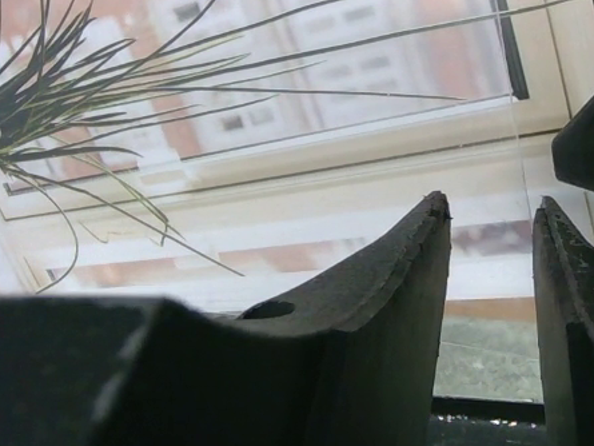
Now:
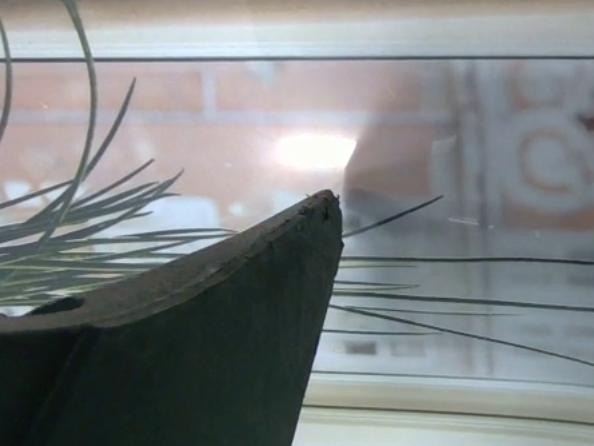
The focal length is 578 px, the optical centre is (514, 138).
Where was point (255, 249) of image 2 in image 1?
on the gripper
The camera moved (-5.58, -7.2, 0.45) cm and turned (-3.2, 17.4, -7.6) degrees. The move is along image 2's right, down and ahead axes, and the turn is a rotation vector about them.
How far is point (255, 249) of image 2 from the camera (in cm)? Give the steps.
Match in image 1: it moves with the camera, so can't triangulate
Depth by eye ≈ 10.2 cm
